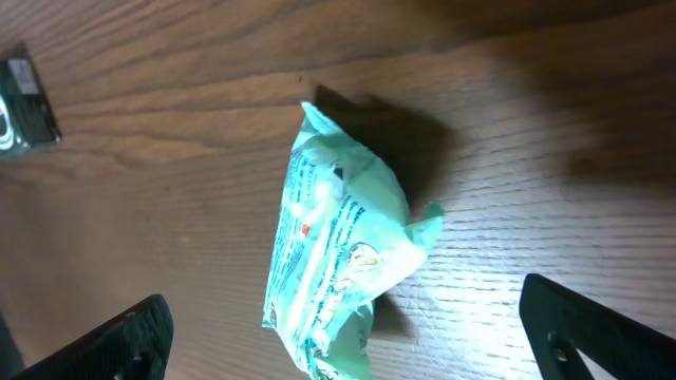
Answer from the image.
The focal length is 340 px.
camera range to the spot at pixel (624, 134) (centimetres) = 10.7
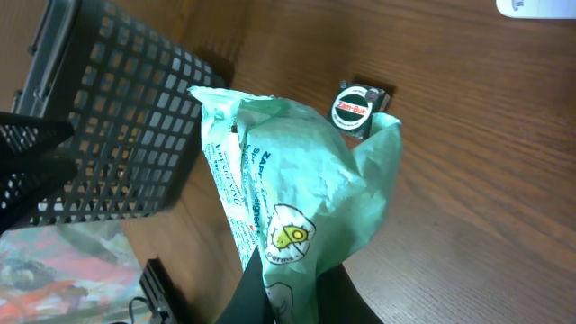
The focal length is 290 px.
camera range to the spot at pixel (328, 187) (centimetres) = 6.8
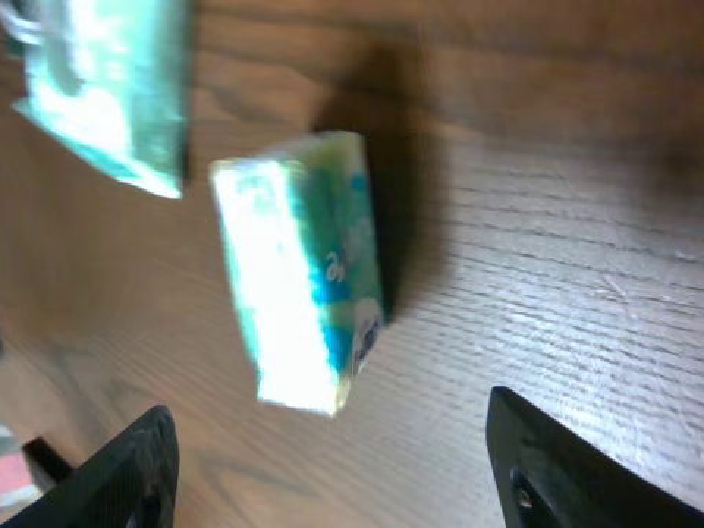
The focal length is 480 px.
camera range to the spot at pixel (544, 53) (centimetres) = 11.8
